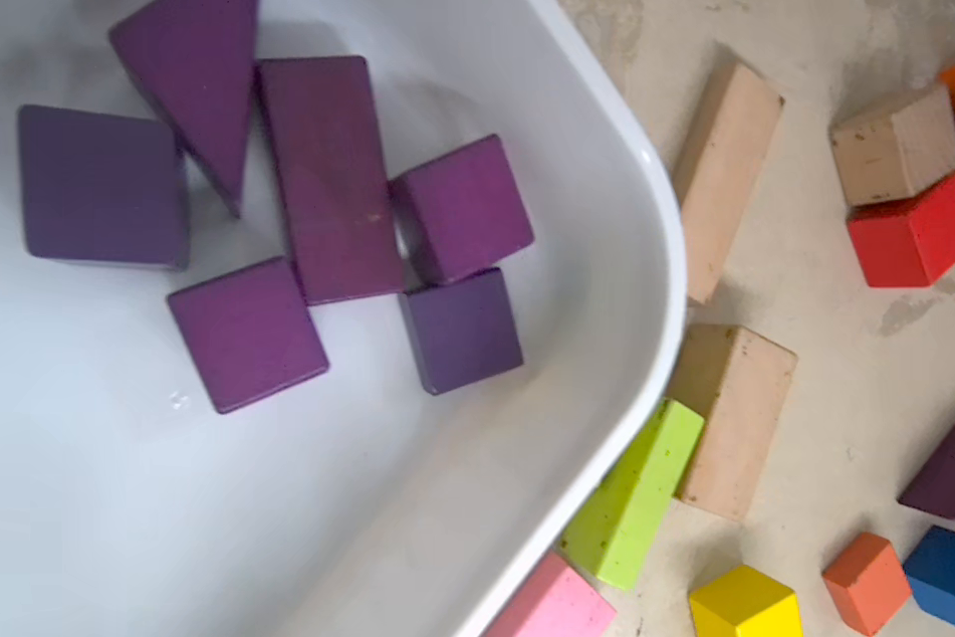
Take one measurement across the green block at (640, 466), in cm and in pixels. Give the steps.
Actual size ≈ 5.9 cm
Edges: (592, 575), (670, 400)
Size in the image = √((670 - 592)² + (575 - 400)²) = 192 px
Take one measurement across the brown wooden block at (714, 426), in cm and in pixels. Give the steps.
Actual size ≈ 5.8 cm
Edges: (690, 503), (747, 328)
Size in the image = √((747 - 690)² + (503 - 328)²) = 184 px
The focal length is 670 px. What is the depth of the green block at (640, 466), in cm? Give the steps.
Distance from the camera = focal length · actual size / size in the image = 670 · 5.9 / 192 = 20.6 cm
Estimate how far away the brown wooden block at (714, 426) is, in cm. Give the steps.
Distance from the camera = focal length · actual size / size in the image = 670 · 5.8 / 184 = 21.1 cm
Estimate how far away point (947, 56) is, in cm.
27.4
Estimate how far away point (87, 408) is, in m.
0.18
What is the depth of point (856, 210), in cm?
27.0
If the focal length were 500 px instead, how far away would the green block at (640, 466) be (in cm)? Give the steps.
Distance from the camera = focal length · actual size / size in the image = 500 · 5.9 / 192 = 15.4 cm
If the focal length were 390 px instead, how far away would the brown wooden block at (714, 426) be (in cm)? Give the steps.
Distance from the camera = focal length · actual size / size in the image = 390 · 5.8 / 184 = 12.3 cm
